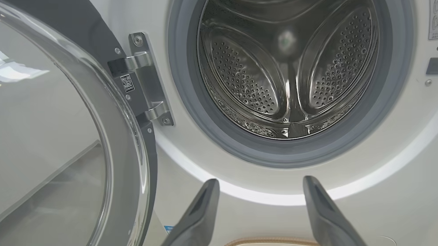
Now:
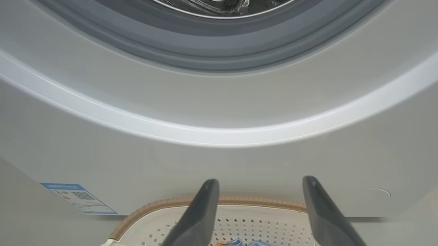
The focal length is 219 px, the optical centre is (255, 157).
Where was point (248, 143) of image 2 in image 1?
[297, 203]
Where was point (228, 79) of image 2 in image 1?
[288, 170]
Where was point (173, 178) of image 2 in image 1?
[248, 224]
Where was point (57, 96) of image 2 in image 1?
[202, 176]
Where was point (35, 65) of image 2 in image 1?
[195, 162]
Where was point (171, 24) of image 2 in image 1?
[263, 146]
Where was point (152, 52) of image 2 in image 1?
[254, 158]
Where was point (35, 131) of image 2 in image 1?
[181, 193]
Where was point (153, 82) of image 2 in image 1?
[250, 171]
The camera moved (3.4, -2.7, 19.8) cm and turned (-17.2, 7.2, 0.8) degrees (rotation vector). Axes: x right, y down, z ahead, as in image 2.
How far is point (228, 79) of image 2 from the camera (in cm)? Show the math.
Same point in image 1: (288, 170)
Lens distortion: small
Without the rotation = (288, 170) rotated by (17.2, -7.2, -0.8) degrees = (260, 103)
Parallax in x = 260 - 228 = 32 px
Pixels from centre = 260 - 255 = 5 px
Depth = (focal length · move right - pixels from centre · move ahead) / parallax = (219 · 3.4 - 5 · 19.8) / 32 = (744.6 - 99) / 32 = 645.6 / 32 = 20.2 cm
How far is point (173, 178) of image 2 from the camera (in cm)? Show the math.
Same point in image 1: (248, 224)
Lens distortion: small
Without the rotation = (248, 224) rotated by (17.2, -7.2, -0.8) degrees = (221, 157)
Parallax in x = 221 - 173 = 48 px
Pixels from centre = 221 - 255 = -34 px
Depth = (focal length · move right - pixels from centre · move ahead) / parallax = (219 · 3.4 - (-34) · 19.8) / 48 = (744.6 - (-673.2)) / 48 = 1417.8 / 48 = 29.5 cm
